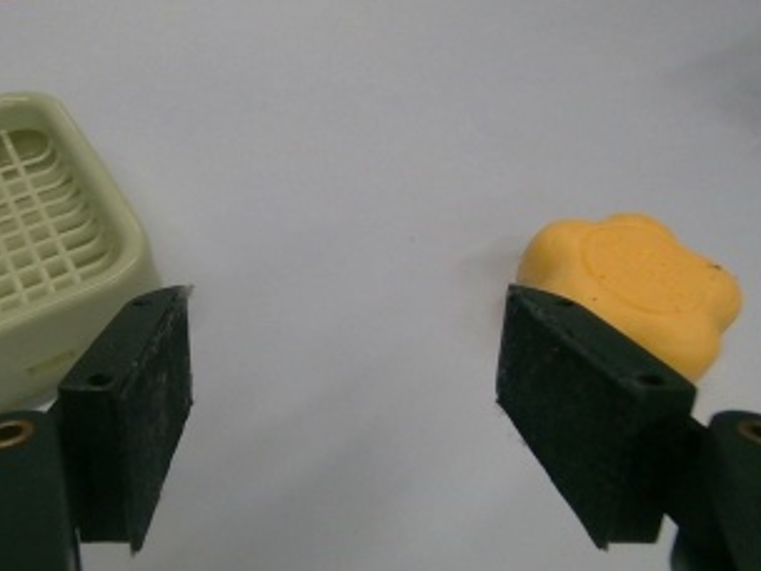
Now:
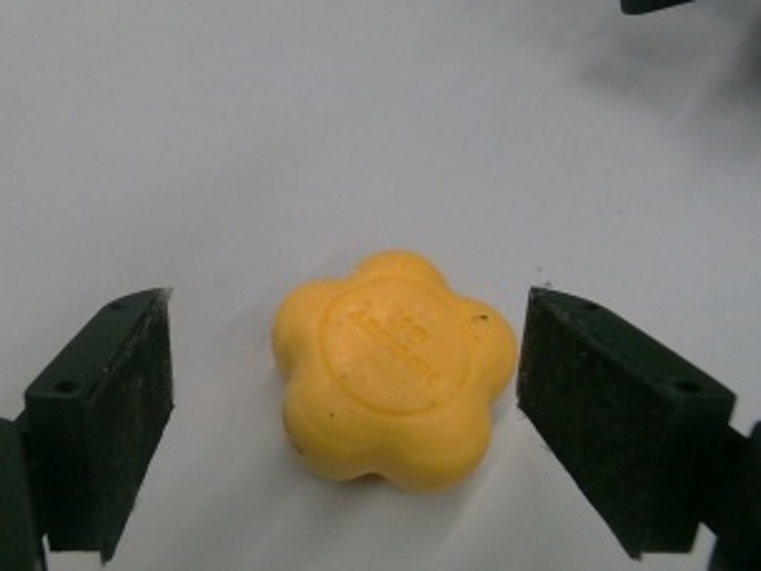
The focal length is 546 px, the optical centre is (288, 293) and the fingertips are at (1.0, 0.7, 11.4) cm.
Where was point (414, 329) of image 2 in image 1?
[658, 262]
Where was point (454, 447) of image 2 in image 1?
[693, 343]
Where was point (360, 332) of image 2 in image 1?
[614, 256]
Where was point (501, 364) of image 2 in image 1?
[732, 301]
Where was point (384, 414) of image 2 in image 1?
[638, 309]
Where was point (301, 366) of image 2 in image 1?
[564, 268]
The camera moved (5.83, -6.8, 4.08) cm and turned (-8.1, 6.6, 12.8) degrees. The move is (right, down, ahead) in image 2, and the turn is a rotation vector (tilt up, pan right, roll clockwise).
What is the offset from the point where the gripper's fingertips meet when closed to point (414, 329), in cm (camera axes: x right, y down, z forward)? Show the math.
In image 1: (658, 262)
Lens distortion: small
Without the rotation = (658, 262) rotated by (8.1, -6.6, -12.8) degrees = (558, 117)
Shift in y = 117 − 329 = -212 px
Pixels from centre = 117 − 293 = -176 px
Depth = (focal length × move down − pixels from centre × move ahead) ÷ shift = (546 × (-6.8) − (-176) × 4.08) ÷ (-212) = (-3712.8 − (-718.08)) ÷ (-212) = -2994.72 ÷ (-212) = 14.1 cm
Right of the camera = (x − centre x) × depth ÷ focal length = (414 − 288) × 14.1 ÷ 546 = 3.3 cm
Down from the camera = (y − centre y) × depth ÷ focal length = (329 − 293) × 14.1 ÷ 546 = 0.9 cm
Offset = (right, down, depth) − fingertips = (3.3, 0.9, 14.1) − (1.0, 0.7, 11.4) = (2.3, 0.2, 2.7) cm
Between the fingers? no
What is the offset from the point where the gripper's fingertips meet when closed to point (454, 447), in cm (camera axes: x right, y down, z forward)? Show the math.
In image 1: (693, 343)
Lens distortion: small
Without the rotation = (693, 343) rotated by (8.1, -6.6, -12.8) degrees = (599, 187)
Shift in y = 187 − 447 = -260 px
Pixels from centre = 187 − 293 = -106 px
Depth = (focal length × move down − pixels from centre × move ahead) ÷ shift = (546 × (-6.8) − (-106) × 4.08) ÷ (-260) = (-3712.8 − (-432.48)) ÷ (-260) = -3280.32 ÷ (-260) = 12.6 cm
Right of the camera = (x − centre x) × depth ÷ focal length = (454 − 288) × 12.6 ÷ 546 = 3.8 cm
Down from the camera = (y − centre y) × depth ÷ focal length = (447 − 293) × 12.6 ÷ 546 = 3.6 cm
Offset = (right, down, depth) − fingertips = (3.8, 3.6, 12.6) − (1.0, 0.7, 11.4) = (2.8, 2.9, 1.2) cm
Between the fingers? no
